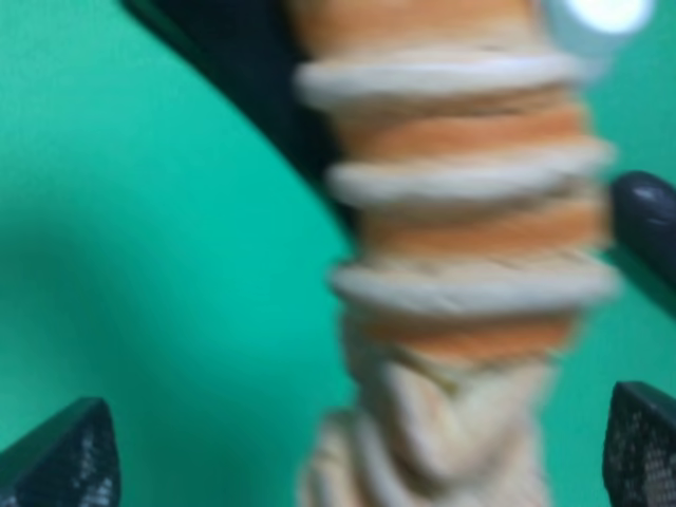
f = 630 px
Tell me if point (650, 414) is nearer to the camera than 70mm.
no
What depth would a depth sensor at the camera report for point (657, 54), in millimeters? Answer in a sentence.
Point (657, 54) sits 462mm from the camera.
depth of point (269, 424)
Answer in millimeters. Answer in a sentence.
The distance from the camera to point (269, 424) is 346mm.
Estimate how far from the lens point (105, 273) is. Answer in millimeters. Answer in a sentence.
The depth of point (105, 273) is 343mm.
